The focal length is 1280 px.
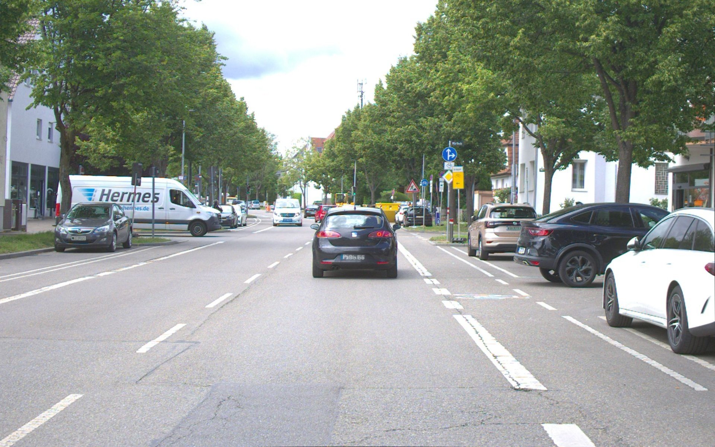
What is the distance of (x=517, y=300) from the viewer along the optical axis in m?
20.0

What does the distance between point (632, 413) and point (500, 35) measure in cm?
2084

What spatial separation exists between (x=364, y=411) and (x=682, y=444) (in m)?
2.31

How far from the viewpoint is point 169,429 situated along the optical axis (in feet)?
28.1

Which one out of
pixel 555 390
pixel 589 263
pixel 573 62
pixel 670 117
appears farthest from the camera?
pixel 573 62

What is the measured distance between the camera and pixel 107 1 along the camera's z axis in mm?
42164

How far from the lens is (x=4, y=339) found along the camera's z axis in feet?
44.8

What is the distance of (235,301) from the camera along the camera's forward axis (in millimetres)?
19461

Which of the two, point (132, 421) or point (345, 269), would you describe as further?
point (345, 269)

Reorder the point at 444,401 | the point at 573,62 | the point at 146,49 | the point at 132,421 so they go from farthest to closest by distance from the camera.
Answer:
the point at 146,49 > the point at 573,62 > the point at 444,401 > the point at 132,421

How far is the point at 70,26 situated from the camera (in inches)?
1671

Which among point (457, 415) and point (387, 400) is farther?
point (387, 400)

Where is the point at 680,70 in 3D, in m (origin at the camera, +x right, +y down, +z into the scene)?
(7.10, -3.23, 27.84)

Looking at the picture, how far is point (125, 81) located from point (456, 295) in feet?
81.9

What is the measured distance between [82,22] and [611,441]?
37.9 m

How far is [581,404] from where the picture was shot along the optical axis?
384 inches

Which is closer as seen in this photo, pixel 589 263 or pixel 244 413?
pixel 244 413

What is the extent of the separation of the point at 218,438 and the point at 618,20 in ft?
71.2

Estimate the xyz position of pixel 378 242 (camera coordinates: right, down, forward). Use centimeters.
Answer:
(46, 46, 2484)

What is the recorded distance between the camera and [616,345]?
13.8m

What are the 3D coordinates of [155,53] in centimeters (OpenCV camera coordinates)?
(-679, -557, 4337)

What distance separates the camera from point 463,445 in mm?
8081

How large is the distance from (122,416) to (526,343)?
20.0 feet
